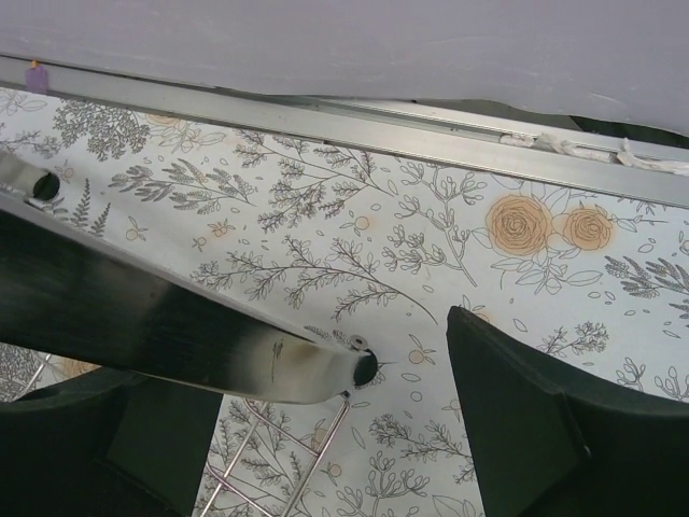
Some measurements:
**Question:** What is the depth value of the point at (x=479, y=387), in millimeters?
**Answer:** ~116 mm

**Question:** Quick one: depth of the point at (x=347, y=345), in millimeters?
**Answer:** ~259 mm

**Question:** Where along the depth axis is the point at (x=174, y=401), counting from the camera, in millimeters?
**Answer:** ~98 mm

**Question:** How far back from the lens is the point at (x=107, y=59), in millimeters?
**Answer:** ~320 mm

**Question:** Depth reading at the point at (x=534, y=340), in millimeters?
**Answer:** ~246 mm

